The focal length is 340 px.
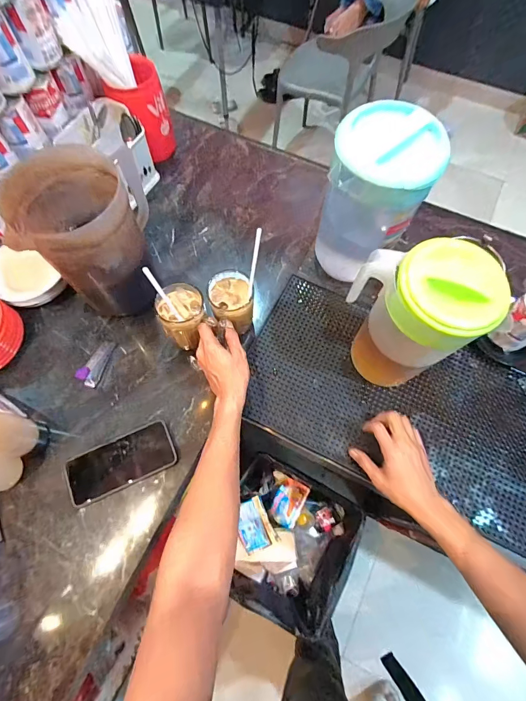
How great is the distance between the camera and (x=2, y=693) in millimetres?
454

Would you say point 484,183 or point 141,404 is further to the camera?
point 484,183

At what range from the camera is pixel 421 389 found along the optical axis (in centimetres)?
61.0

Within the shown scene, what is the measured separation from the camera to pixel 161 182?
78.5 centimetres

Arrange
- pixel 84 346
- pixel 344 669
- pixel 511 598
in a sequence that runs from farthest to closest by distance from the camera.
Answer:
pixel 344 669 → pixel 84 346 → pixel 511 598

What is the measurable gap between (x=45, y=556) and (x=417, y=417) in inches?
24.94

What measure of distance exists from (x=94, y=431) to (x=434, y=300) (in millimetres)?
560

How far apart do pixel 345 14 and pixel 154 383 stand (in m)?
2.034

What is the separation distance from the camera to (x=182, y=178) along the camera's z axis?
79.2cm

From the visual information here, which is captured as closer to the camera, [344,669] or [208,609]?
[208,609]

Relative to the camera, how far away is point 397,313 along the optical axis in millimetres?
434

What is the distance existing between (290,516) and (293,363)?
514mm

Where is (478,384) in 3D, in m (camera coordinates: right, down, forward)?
(0.385, 0.062, 0.616)

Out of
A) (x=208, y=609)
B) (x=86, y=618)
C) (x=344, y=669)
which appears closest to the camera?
(x=208, y=609)

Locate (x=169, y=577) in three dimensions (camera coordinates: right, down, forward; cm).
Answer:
(-9.7, 23.5, 35.1)

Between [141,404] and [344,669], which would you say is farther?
[344,669]

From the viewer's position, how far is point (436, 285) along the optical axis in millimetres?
394

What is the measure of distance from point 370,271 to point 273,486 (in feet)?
2.372

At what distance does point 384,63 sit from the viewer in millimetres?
1936

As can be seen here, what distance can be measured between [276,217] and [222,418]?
46.8 centimetres

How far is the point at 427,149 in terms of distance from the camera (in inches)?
18.29

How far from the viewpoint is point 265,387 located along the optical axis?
61.0 centimetres

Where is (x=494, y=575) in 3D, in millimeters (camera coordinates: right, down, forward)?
(268, 261, 396)
